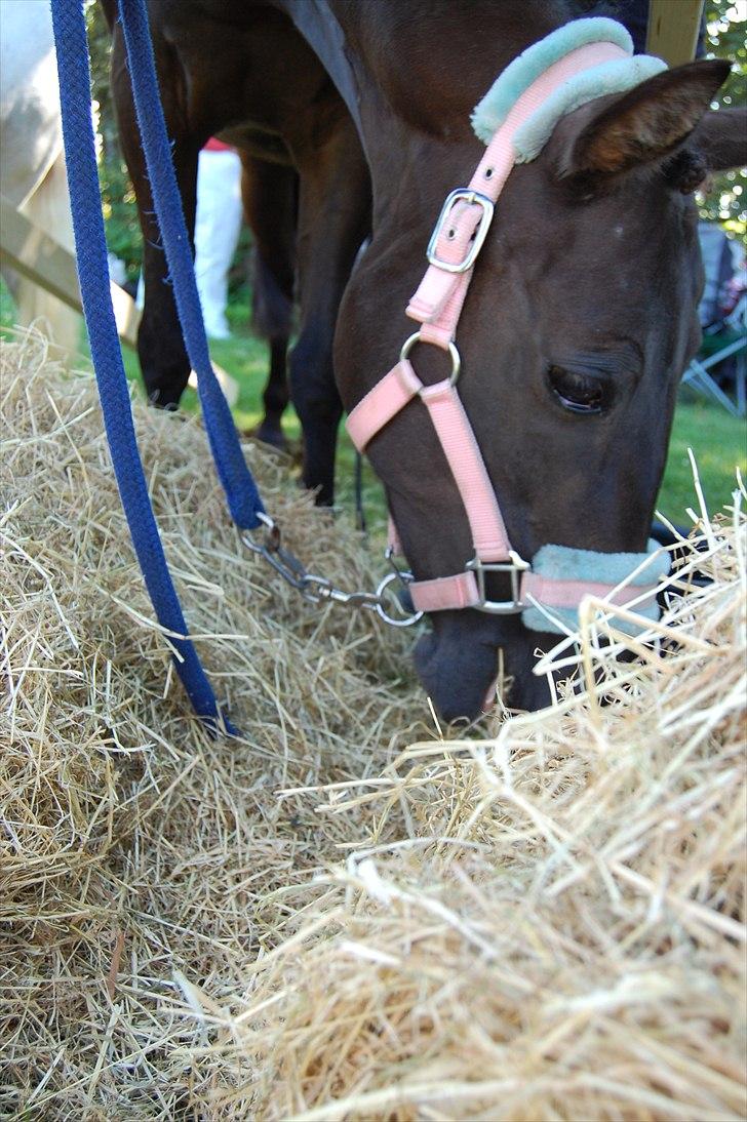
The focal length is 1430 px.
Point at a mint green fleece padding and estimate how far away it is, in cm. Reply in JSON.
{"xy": [568, 91], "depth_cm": 104.6}
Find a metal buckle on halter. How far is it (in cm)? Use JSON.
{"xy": [476, 236], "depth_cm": 107.8}
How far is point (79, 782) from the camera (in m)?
0.972
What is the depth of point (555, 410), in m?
1.067
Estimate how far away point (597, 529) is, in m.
1.074
